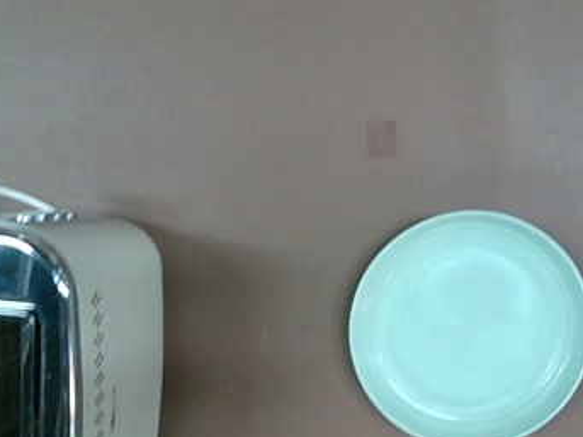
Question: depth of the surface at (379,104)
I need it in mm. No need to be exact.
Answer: 550 mm.

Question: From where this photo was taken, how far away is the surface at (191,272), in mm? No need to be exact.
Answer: 575 mm.

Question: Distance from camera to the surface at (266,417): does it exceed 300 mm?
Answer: Yes.

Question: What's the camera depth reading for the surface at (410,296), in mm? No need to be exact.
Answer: 542 mm.

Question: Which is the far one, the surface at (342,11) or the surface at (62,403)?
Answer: The surface at (342,11).

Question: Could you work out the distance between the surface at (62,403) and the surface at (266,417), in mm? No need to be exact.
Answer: 215 mm.

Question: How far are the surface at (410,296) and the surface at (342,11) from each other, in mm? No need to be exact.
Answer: 241 mm.

